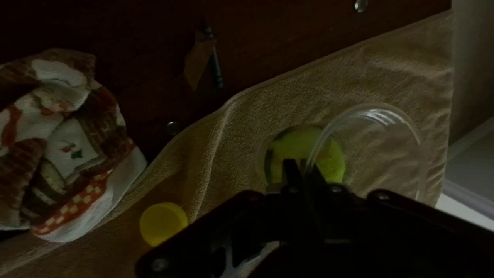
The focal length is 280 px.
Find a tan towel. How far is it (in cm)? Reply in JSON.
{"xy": [269, 104], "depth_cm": 41.1}
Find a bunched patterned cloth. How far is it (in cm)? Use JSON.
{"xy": [69, 147], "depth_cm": 26.5}
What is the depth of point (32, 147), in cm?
23.0
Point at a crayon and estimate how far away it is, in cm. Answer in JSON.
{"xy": [216, 62], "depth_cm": 35.2}
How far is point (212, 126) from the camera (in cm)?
36.1
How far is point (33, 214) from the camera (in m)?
0.23
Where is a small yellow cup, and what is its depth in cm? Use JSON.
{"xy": [163, 224], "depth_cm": 36.4}
